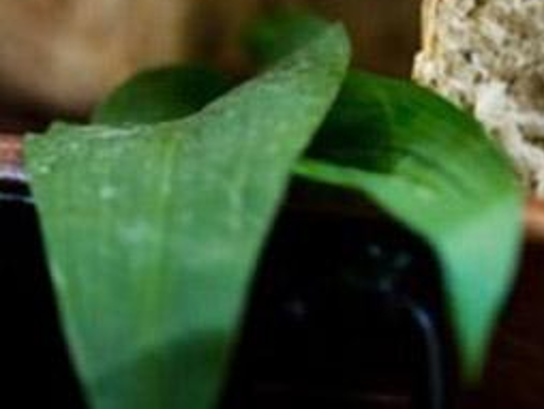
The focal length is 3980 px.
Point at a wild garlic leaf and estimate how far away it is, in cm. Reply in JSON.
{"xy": [418, 178], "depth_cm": 50.9}
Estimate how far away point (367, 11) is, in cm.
69.1
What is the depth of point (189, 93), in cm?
57.7
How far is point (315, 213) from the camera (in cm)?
50.5
